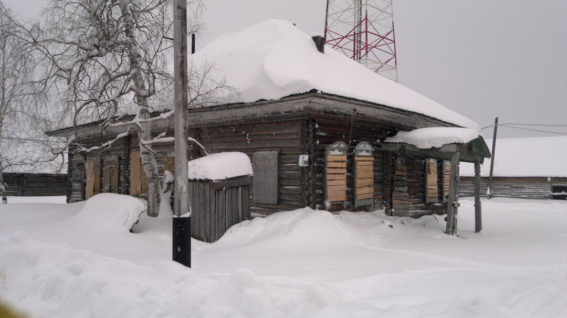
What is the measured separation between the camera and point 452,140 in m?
9.30

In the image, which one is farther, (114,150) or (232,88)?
(114,150)

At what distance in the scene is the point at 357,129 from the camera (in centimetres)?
1050

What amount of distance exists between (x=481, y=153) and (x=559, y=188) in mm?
20473

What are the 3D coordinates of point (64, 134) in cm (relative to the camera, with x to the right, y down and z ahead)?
(-991, -113, 1566)

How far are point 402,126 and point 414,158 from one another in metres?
1.38

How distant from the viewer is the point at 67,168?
17.1 meters

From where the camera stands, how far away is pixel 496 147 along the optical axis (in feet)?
109

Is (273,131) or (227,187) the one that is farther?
(273,131)

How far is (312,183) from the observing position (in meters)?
8.97

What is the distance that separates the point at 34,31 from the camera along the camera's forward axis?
822 centimetres

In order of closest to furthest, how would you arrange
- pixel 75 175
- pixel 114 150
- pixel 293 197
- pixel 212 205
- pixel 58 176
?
1. pixel 212 205
2. pixel 293 197
3. pixel 114 150
4. pixel 75 175
5. pixel 58 176

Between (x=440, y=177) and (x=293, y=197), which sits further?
(x=440, y=177)

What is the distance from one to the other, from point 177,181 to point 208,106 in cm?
564

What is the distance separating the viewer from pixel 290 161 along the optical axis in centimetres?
931

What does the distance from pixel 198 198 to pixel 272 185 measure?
2.33m

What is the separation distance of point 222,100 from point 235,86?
0.57 m

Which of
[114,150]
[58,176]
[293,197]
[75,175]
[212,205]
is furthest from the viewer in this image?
[58,176]

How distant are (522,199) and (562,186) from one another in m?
2.62

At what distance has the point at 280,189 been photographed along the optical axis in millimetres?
9492

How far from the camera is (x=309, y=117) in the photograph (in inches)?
356

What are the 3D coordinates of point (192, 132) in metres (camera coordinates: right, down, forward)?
(-2.94, -0.86, 11.23)

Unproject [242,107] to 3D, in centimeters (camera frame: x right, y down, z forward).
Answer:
(-114, -142, 957)
